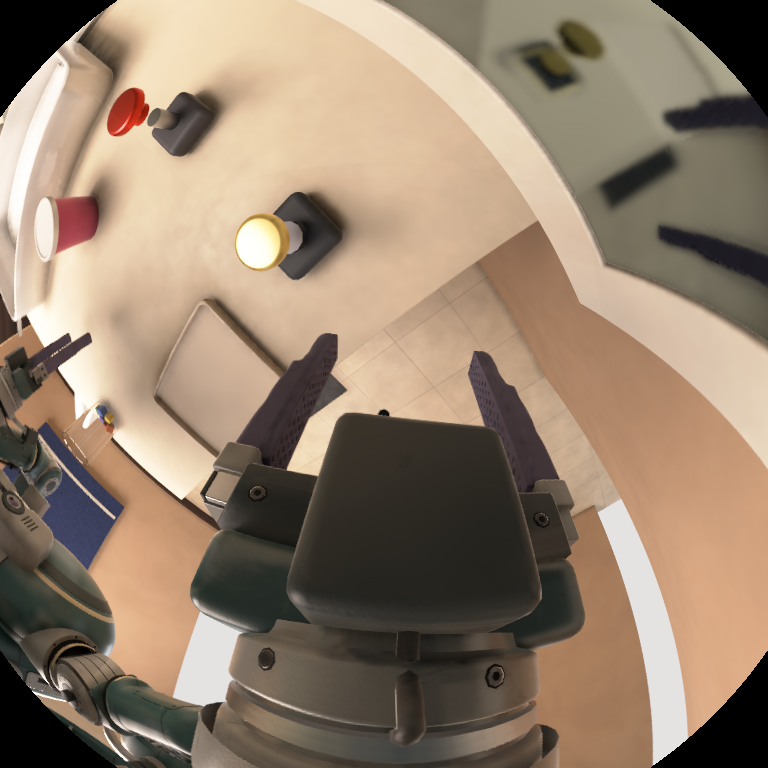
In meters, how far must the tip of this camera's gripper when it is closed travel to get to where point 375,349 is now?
1.12

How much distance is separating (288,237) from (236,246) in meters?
0.04

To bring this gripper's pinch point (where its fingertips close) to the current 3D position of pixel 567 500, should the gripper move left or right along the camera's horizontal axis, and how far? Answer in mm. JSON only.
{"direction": "right", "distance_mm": 44}

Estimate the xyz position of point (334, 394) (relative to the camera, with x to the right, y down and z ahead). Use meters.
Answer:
(-0.252, 0.053, 1.419)

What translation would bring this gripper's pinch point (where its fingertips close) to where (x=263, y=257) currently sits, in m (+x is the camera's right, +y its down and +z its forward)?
(-0.090, -0.064, -0.009)

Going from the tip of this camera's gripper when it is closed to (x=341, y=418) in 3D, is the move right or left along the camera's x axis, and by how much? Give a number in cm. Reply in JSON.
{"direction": "left", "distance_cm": 2.0}

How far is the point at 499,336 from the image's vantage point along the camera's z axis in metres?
1.20

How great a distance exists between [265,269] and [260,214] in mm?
38

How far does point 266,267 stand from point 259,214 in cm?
3.6

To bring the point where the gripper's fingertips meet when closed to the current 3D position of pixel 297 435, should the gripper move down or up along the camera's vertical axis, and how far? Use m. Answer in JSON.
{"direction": "down", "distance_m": 0.038}

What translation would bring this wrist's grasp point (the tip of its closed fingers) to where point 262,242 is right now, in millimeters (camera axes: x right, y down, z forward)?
(-90, -73, -14)

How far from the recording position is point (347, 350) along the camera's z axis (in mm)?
284

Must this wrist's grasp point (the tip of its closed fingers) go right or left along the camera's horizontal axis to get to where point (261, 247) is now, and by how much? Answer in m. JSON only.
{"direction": "left", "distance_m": 0.091}

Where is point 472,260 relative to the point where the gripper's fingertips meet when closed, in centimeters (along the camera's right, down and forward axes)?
(6.6, -9.2, 5.9)

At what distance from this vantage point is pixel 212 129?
0.523ft

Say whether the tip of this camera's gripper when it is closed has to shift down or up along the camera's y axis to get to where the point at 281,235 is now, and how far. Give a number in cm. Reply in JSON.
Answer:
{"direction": "up", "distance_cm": 7.5}

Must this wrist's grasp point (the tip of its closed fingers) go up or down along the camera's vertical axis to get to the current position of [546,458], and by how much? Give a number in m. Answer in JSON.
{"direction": "down", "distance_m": 0.045}

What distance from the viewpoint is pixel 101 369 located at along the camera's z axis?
1.088ft

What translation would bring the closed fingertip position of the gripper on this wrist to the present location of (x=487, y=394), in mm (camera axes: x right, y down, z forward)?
(37, 23, -39)

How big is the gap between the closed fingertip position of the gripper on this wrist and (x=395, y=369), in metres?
1.16
